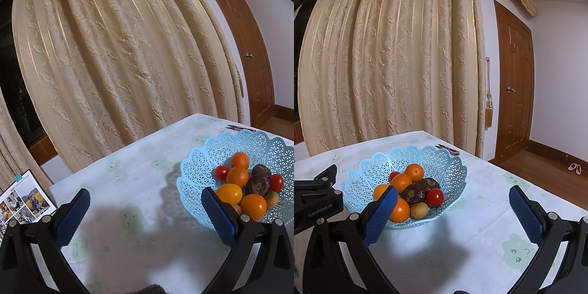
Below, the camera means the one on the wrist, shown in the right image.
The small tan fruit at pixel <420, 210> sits 6.9 in from the camera.
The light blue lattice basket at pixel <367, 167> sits 10.2 in from the camera.
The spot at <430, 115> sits 31.9 in from the camera.
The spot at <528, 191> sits 8.6 in from the camera.
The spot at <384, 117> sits 26.9 in from the camera.
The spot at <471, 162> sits 13.6 in from the camera.
